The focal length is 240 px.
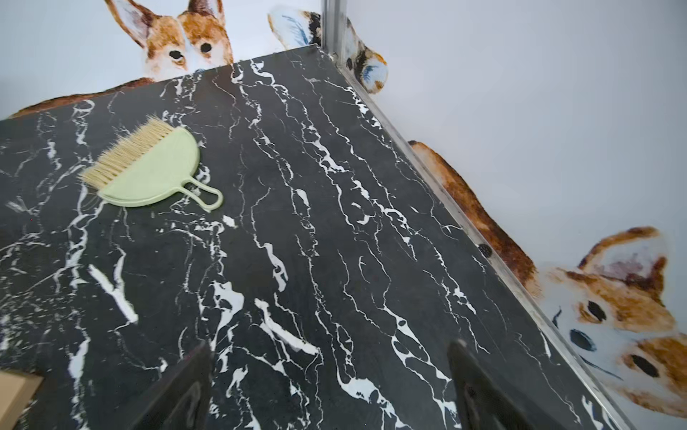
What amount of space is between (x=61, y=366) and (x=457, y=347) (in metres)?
0.307

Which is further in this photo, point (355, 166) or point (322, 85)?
point (322, 85)

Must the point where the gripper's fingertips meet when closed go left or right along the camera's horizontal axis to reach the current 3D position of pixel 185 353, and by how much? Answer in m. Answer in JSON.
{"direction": "left", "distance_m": 0.130}

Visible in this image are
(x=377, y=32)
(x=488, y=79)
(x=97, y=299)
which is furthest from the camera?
(x=377, y=32)

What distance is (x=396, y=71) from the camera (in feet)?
1.198

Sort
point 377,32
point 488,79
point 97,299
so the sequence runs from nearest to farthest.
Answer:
point 97,299, point 488,79, point 377,32

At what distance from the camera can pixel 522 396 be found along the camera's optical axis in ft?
0.209

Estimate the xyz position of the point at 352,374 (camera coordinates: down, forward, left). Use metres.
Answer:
(0.126, 0.207, -0.017)

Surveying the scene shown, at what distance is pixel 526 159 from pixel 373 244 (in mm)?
174

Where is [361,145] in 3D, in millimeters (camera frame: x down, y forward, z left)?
(-92, 328, -38)

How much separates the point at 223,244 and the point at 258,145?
0.135 metres

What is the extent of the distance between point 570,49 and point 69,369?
47.6cm

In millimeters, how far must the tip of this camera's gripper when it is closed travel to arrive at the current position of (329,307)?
139

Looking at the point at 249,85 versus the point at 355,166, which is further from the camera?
the point at 249,85

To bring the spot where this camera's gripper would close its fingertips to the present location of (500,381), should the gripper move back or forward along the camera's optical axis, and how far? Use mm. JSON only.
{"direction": "back", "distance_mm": 26}

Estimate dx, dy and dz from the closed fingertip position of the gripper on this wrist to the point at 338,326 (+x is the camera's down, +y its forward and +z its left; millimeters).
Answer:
(44, 128, -4)

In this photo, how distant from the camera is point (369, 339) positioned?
0.220m

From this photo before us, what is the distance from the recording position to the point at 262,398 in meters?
0.197

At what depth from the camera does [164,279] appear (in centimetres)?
23.8

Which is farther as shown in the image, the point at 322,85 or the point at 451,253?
the point at 322,85

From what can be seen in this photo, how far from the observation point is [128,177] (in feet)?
0.916

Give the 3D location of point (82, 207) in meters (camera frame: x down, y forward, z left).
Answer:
(-0.011, 0.271, 0.284)

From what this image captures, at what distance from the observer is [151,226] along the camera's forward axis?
0.863ft

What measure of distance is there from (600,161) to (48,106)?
66.7 cm

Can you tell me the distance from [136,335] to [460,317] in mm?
299

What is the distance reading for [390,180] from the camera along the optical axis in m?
0.302

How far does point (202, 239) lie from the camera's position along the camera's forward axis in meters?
0.258
